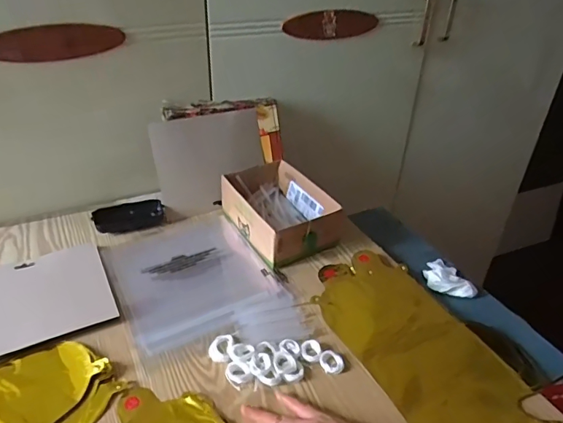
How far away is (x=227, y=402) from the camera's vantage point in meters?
0.496

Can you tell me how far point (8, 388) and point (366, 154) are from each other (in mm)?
815

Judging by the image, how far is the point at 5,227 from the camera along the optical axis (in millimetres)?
743

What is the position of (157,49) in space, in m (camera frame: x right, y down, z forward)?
(-0.207, -0.270, 0.750)

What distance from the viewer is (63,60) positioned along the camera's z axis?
0.698 metres

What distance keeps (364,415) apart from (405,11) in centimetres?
76.5

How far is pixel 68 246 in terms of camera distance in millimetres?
710

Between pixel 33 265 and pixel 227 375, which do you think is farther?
pixel 33 265

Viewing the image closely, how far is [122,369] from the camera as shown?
1.710 feet

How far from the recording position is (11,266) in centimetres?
66.1

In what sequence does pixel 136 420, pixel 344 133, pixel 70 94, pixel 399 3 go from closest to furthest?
1. pixel 136 420
2. pixel 70 94
3. pixel 399 3
4. pixel 344 133

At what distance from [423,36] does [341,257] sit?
0.535 meters

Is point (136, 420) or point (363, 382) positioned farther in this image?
point (363, 382)

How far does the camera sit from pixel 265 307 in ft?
1.993

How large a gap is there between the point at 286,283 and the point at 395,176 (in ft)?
1.802

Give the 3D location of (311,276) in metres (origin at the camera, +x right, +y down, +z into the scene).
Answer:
(0.044, 0.097, 0.670)

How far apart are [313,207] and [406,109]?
0.422 meters

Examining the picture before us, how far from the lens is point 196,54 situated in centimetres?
77.4

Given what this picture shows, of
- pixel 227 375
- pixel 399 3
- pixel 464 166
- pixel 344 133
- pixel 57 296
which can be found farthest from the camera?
pixel 464 166

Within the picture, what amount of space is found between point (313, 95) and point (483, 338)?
59.4 centimetres

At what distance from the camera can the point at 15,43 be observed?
25.67 inches

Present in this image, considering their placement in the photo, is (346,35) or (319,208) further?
(346,35)

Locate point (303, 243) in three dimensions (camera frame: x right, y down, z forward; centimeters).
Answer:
(3.3, 4.8, 67.6)
